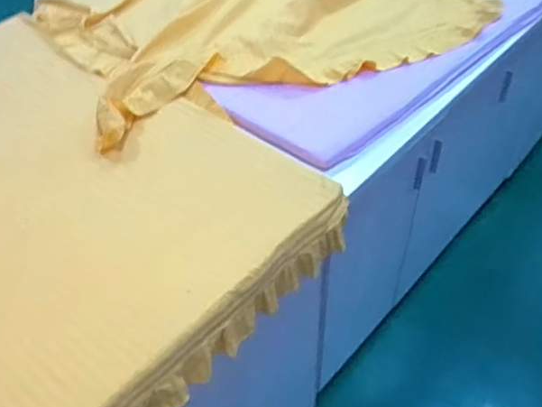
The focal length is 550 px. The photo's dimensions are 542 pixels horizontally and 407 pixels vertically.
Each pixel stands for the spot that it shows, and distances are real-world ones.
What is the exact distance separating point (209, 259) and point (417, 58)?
0.726m

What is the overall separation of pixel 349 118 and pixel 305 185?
22.3cm

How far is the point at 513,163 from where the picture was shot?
2317 millimetres

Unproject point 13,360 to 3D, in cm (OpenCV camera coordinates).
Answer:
(-39.6, 24.1, 81.2)

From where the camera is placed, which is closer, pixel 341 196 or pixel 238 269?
pixel 238 269

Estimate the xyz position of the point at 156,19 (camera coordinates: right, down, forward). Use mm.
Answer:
(-325, -522, 1520)

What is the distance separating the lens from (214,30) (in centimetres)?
143.4

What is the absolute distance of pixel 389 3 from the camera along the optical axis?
1.510 metres

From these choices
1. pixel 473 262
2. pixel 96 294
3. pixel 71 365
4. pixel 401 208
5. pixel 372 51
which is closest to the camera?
pixel 71 365

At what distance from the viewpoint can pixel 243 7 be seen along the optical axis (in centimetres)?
151.5

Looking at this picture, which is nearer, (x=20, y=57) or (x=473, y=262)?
(x=20, y=57)

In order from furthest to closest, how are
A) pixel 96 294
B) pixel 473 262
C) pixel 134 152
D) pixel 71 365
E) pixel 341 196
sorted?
pixel 473 262
pixel 134 152
pixel 341 196
pixel 96 294
pixel 71 365

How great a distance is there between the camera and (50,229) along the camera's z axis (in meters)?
0.979

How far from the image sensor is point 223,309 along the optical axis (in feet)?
2.899

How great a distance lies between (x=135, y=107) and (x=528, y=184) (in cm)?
175.4

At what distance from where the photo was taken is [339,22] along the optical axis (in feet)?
4.790

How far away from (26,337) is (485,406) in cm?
145.0

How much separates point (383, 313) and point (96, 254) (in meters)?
1.213

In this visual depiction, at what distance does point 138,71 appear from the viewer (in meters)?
1.255

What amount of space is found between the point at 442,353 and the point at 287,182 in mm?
1083

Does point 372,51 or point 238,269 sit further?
point 372,51

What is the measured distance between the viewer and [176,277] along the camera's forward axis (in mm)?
903

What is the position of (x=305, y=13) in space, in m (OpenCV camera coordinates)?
(0.090, -0.513, 1.488)
